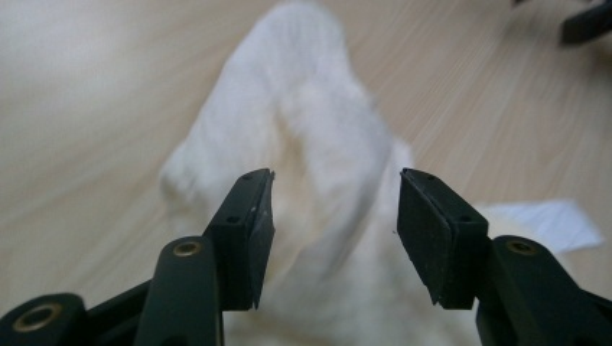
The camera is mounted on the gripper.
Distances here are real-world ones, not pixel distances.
1. Straight-line distance, the point at <583, 101> to the point at <207, 124>? No need to be exact.
27cm.
2. Which one's further back, the point at <210, 265> or the point at <207, 124>?
The point at <207, 124>.
3. what is distance between the point at <357, 315> and the point at <210, 265>
No need to be exact.
9cm.
4. At what distance from the camera does the point at <74, 303> appear? No need to be exact.
5cm.
5. What's farther from the viewpoint: the point at <357, 315> or the point at <350, 196>?
The point at <350, 196>.
6. What's the straight distance from the point at <350, 196> over to the point at <74, 303>? No need to be exact.
12cm.
7. Quick one: the point at <583, 101> or the point at <289, 330>, which is farther out from the camera?
The point at <583, 101>.
